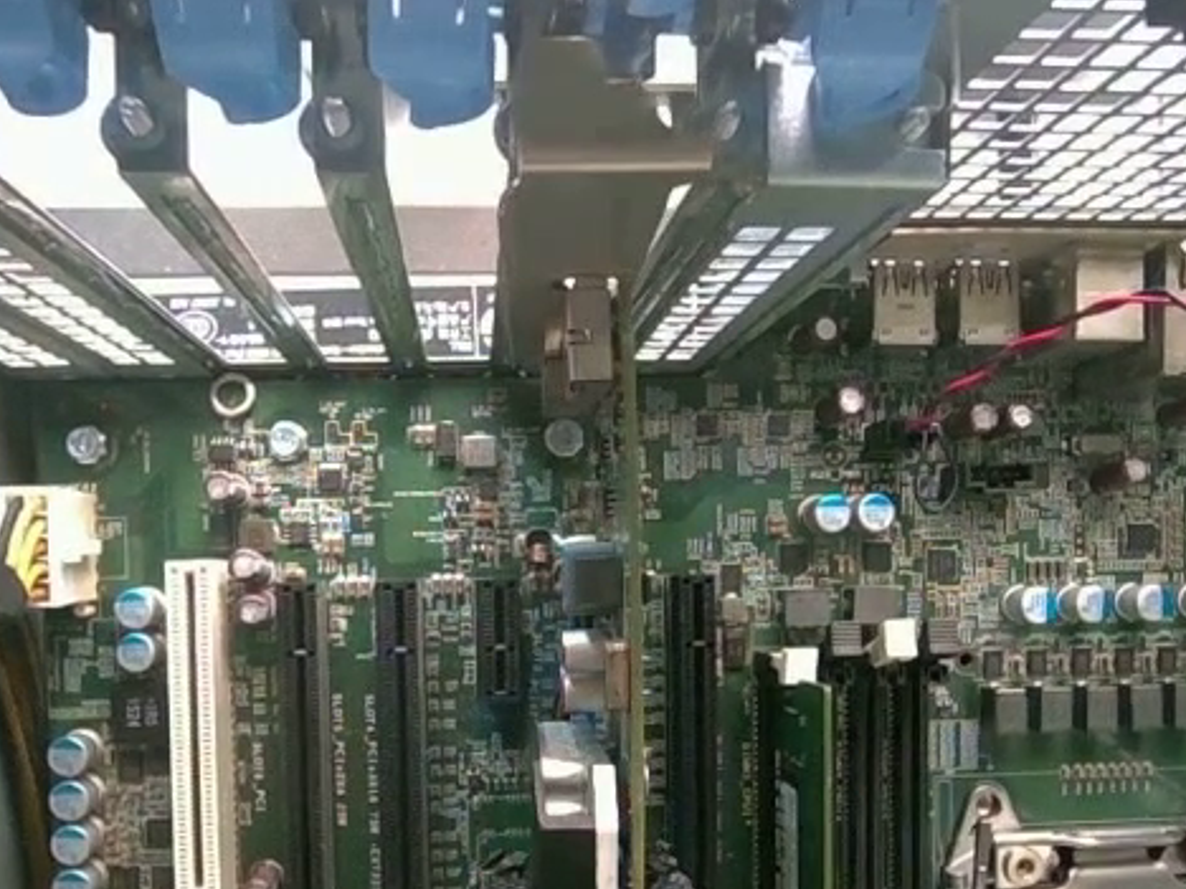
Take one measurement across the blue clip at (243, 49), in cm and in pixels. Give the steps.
Physical span ≈ 1.3 cm
Opposite edges: (160, 49), (300, 49)
Apparent span = 300 − 160 = 140 px
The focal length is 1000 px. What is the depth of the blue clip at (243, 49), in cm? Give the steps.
Distance from the camera = focal length × physical span ÷ apparent span = 1000 × 1.3 ÷ 140 = 9.3 cm
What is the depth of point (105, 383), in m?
0.21
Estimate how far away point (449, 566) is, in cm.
21.3
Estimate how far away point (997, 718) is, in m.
0.22
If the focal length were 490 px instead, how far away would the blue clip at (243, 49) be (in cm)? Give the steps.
Distance from the camera = focal length × physical span ÷ apparent span = 490 × 1.3 ÷ 140 = 4.5 cm
